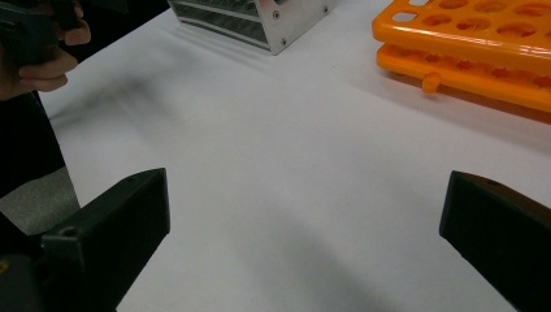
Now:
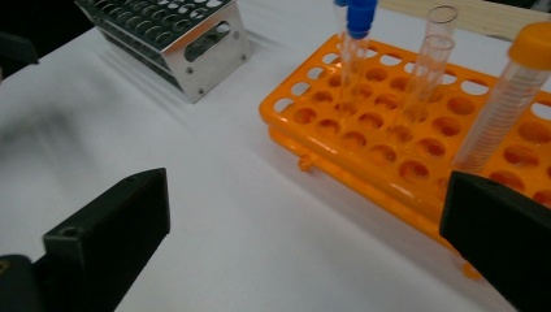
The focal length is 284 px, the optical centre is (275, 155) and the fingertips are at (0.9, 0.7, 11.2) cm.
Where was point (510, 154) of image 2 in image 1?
out of view
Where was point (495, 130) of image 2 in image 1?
out of view
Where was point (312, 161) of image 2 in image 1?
[441, 79]
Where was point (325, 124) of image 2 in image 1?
[462, 28]
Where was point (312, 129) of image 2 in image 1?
[452, 27]
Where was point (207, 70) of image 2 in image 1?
[291, 18]
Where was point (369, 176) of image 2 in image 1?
[543, 65]
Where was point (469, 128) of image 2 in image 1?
out of view
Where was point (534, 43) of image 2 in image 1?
out of view
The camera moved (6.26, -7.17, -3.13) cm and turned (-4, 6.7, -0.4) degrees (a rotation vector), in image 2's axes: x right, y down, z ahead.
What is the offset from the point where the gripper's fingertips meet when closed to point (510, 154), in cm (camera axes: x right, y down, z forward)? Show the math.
Same point in image 1: out of view, so can't triangulate
Estimated depth ~ 17.8 cm
Right of the camera ~ 14.9 cm
Down from the camera ~ -0.1 cm
From the fingertips = (right, down, depth) - fingertips = (14.9, -0.1, 17.8) - (0.9, 0.7, 11.2) = (14.0, -0.8, 6.6) cm
Would the fingertips close on that exact spot? no
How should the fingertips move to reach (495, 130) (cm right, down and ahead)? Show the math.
Same point in image 1: out of view, so can't triangulate
Estimated depth ~ 14.5 cm
Right of the camera ~ 11.4 cm
Down from the camera ~ -1.3 cm
From the fingertips = (right, down, depth) - fingertips = (11.4, -1.3, 14.5) - (0.9, 0.7, 11.2) = (10.5, -2.0, 3.3) cm
Would the fingertips close on that exact spot? no
